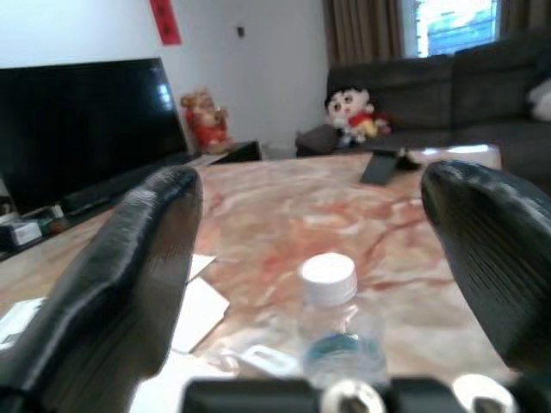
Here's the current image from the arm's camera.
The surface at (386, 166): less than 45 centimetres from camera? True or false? false
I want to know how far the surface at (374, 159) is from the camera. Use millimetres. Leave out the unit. 710
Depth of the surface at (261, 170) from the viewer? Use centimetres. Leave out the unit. 97.4
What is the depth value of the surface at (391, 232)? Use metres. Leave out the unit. 0.494
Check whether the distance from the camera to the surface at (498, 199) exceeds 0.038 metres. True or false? true
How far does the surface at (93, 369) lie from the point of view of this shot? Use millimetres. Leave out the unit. 59
